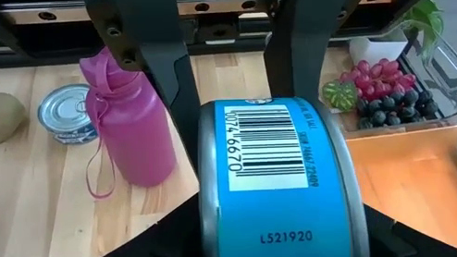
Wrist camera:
the blue-labelled can at (285,234) distance from lens: 60 millimetres
the tin at (63,116) distance from lens: 397 millimetres
fingertip-to-tin at (63,116) lateral offset: Left 249 millimetres
